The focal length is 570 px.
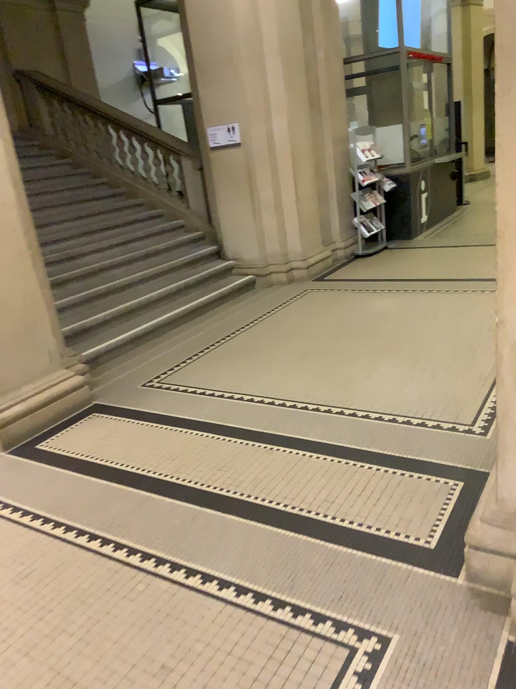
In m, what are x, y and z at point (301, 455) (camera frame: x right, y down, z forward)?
(0.23, 0.62, 3.00)

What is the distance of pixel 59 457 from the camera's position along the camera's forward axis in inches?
130

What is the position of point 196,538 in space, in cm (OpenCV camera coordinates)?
(-26, 86, 244)

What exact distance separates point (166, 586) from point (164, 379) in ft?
7.33

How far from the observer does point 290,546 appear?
231 cm

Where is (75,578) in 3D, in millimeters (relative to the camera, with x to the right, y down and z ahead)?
(-736, 979, 2311)

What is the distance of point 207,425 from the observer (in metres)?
3.51

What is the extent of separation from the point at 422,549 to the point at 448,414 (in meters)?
1.13

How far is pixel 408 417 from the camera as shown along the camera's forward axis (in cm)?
320

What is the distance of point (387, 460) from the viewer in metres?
2.82

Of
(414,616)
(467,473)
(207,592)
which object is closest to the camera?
(414,616)

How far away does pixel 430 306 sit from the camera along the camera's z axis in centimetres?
491

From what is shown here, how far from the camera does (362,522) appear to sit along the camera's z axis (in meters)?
2.39

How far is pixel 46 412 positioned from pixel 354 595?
2.50 meters

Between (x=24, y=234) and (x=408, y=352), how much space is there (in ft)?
8.93

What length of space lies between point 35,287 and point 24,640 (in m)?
2.28

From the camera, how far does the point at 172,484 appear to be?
2.89 m

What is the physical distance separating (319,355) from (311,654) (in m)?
2.63

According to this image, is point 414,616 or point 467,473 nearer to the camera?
point 414,616

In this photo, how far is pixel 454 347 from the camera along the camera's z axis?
4.06 metres

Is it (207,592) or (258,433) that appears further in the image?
(258,433)

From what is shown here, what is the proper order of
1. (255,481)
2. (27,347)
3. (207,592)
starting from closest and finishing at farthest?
(207,592), (255,481), (27,347)
